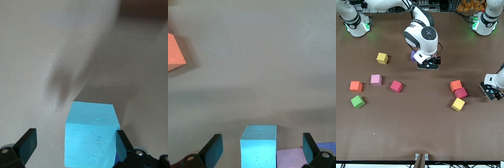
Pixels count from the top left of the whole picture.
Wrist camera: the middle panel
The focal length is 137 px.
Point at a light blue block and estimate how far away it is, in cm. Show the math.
Location: (258, 145)
Opposite edges: (240, 147), (276, 147)
Span in pixels = 276 - 240 = 36 px
Real span ~ 6.2 cm
Depth = focal length * real span / span in pixels = 137 * 6.2 / 36 = 23.6 cm
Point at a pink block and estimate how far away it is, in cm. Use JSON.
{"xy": [289, 159], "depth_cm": 26.4}
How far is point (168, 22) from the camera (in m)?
0.26
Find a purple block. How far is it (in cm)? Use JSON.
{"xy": [330, 147], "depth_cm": 27.4}
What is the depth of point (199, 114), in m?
0.29
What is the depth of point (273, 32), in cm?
25.7
